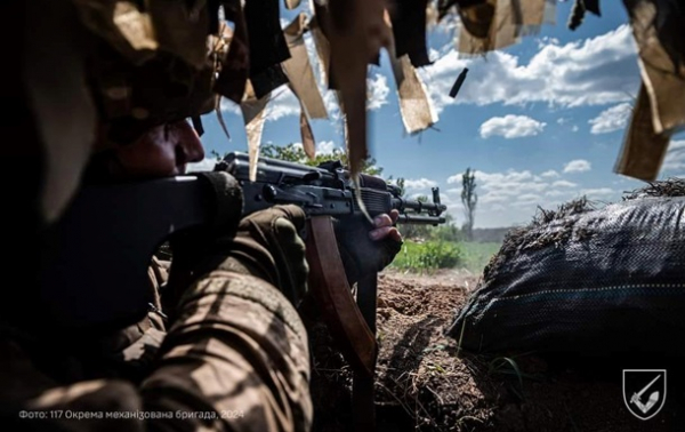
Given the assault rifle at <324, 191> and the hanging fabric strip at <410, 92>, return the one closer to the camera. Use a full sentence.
In this photo, of the assault rifle at <324, 191> and the hanging fabric strip at <410, 92>, the one closer to the camera is the hanging fabric strip.

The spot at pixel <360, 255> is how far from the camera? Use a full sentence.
Looking through the camera, the spot at pixel <360, 255> is about 1303 millimeters away.

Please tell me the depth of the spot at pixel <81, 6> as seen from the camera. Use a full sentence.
The camera depth at the spot at pixel <81, 6> is 479 millimeters.

